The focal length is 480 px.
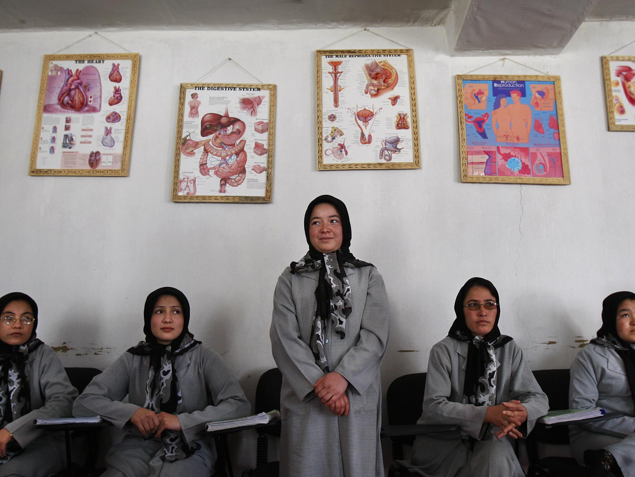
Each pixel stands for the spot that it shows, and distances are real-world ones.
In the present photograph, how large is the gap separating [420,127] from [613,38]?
1.57 meters

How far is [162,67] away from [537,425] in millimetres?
3194

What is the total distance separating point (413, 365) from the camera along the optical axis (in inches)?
118

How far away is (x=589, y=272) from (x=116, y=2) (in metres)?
3.57

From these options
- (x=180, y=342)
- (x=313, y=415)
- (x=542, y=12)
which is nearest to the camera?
(x=313, y=415)

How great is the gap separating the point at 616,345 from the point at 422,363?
107 centimetres

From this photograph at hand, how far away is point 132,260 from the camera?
316 centimetres

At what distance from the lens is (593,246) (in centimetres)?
309

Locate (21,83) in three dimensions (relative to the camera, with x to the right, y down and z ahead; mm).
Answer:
(-2078, -1086, 3466)

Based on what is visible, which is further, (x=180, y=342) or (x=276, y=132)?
(x=276, y=132)

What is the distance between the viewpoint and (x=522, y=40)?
127 inches

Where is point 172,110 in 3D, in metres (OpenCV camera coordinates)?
(-1.00, -0.88, 3.36)

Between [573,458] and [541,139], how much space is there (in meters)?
1.96

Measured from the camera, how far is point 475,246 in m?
3.10

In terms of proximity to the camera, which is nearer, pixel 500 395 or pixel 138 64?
pixel 500 395

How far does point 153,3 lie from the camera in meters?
3.26

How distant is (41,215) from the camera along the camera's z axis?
325 centimetres

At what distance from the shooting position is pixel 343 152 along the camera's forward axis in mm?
3215

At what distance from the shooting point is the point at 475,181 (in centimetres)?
315

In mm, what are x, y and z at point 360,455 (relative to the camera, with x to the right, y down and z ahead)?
(179, 896, 2001)

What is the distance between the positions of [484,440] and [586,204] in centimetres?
184

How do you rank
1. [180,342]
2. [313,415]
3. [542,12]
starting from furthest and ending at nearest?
1. [542,12]
2. [180,342]
3. [313,415]

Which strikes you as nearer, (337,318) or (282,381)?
(337,318)
